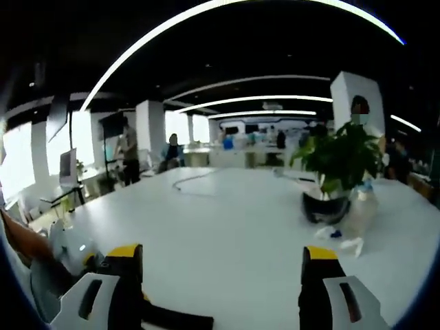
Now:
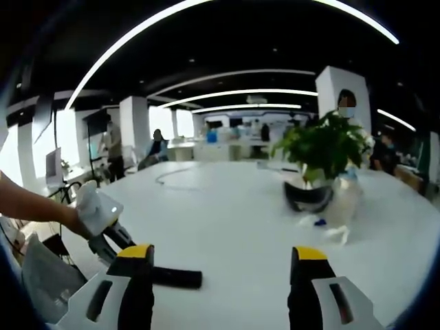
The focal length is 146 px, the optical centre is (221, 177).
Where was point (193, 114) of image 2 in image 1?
[209, 119]
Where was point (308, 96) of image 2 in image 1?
[323, 102]
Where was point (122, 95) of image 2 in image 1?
[139, 99]
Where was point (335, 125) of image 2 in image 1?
[353, 135]
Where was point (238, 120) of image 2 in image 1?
[253, 126]
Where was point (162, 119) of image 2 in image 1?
[178, 124]
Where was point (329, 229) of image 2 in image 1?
[345, 240]
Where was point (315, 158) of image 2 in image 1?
[332, 168]
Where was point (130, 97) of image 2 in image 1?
[147, 101]
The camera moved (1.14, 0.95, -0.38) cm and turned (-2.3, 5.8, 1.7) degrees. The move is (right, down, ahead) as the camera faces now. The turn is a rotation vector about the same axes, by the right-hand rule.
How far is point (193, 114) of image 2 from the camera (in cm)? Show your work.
In image 1: (209, 119)
Lens distortion: too large to triangulate
Depth by eye ≈ 451.4 cm
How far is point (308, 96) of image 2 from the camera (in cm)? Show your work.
In image 1: (323, 102)
Lens distortion: too large to triangulate
Depth by eye ≈ 346.3 cm
